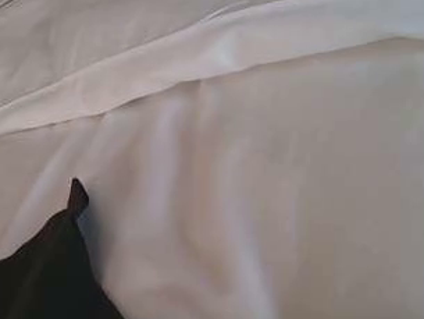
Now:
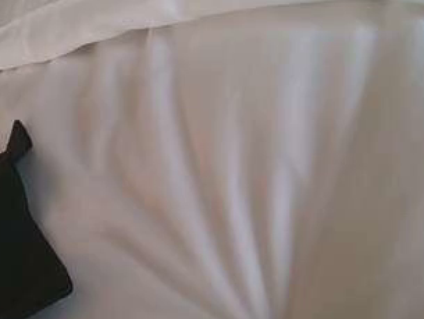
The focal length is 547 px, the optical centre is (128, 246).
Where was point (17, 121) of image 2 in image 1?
[75, 179]
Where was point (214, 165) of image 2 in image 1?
[284, 222]
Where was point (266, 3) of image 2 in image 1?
[322, 50]
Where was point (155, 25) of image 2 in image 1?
[207, 76]
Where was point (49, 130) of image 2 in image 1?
[110, 186]
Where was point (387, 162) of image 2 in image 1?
out of view
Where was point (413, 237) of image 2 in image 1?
out of view
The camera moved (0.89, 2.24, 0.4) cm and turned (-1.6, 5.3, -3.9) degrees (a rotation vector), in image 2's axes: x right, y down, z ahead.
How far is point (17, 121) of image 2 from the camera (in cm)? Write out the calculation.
Match in image 1: (75, 179)
Lens distortion: small
With the camera's turn undone = (75, 179) rotated by (1.6, -5.3, 3.9) degrees = (28, 157)
Parallax in y = 157 − 121 = 36 px
Pixels from centre = 157 − 246 = -89 px
Depth = (focal length × move down − pixels from centre × move ahead) / parallax = (547 × 2.24 − (-89) × 0.4) / 36 = (1225.28 − (-35.6)) / 36 = 1260.88 / 36 = 35.0 cm
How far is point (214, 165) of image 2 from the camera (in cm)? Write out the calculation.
Match in image 1: (284, 222)
Lens distortion: small
With the camera's turn undone = (284, 222) rotated by (1.6, -5.3, 3.9) degrees = (232, 216)
Parallax in y = 216 − 165 = 51 px
Pixels from centre = 216 − 246 = -30 px
Depth = (focal length × move down − pixels from centre × move ahead) / parallax = (547 × 2.24 − (-30) × 0.4) / 51 = (1225.28 − (-12)) / 51 = 1237.28 / 51 = 24.3 cm
